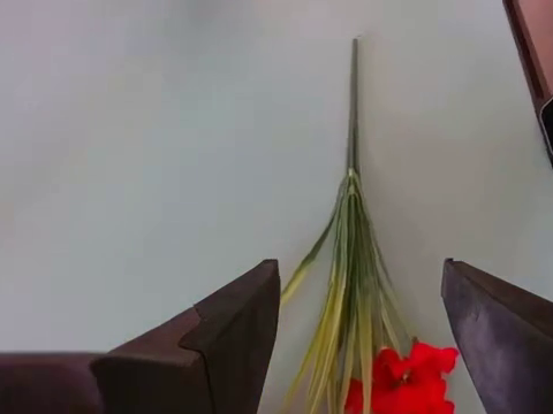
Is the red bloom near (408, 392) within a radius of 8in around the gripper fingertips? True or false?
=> true
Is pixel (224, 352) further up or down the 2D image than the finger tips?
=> down
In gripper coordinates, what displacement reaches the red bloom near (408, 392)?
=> 1.1in right, then 3.6in down, then 1.7in forward
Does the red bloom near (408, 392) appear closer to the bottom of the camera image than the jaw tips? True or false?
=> true
